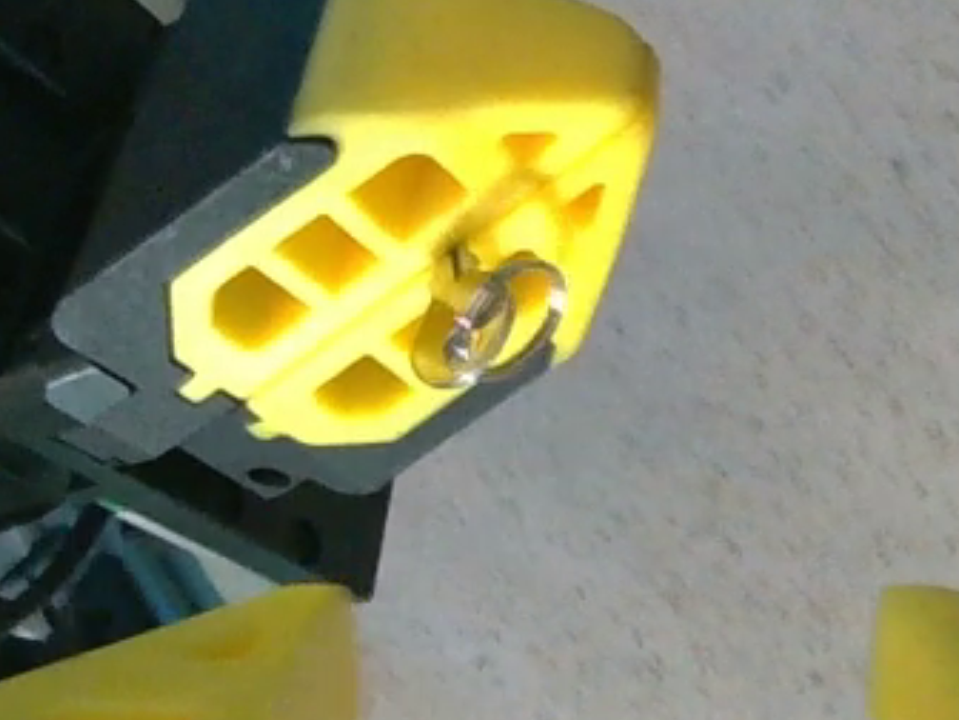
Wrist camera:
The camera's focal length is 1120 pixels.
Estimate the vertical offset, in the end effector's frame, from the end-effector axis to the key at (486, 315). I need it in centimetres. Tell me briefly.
Nudge it 0.4 centimeters up.
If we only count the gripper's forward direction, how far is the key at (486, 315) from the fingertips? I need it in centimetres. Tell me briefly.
About 4.7 centimeters, forward only.
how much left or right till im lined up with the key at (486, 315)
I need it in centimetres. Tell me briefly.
Around 1.5 centimeters to the left.
